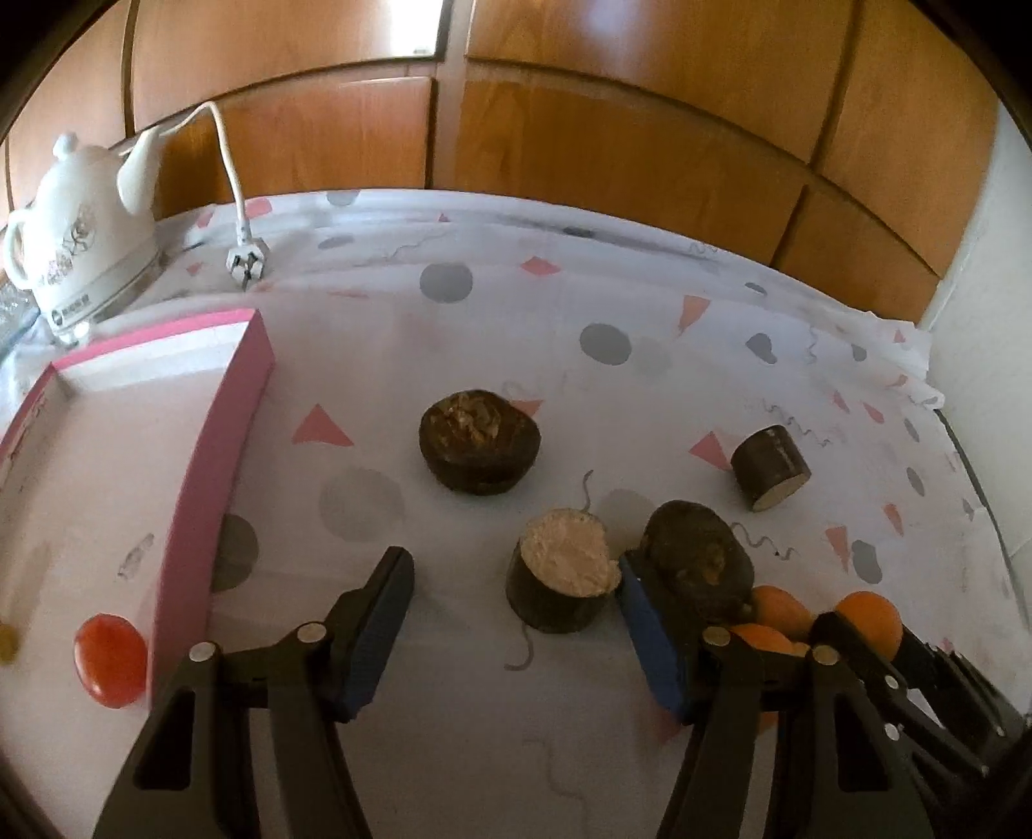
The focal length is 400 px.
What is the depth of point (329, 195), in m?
0.266
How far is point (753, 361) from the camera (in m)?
0.242
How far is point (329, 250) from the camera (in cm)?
25.7
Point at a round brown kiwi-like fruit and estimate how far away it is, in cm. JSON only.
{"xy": [478, 444], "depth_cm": 13.5}
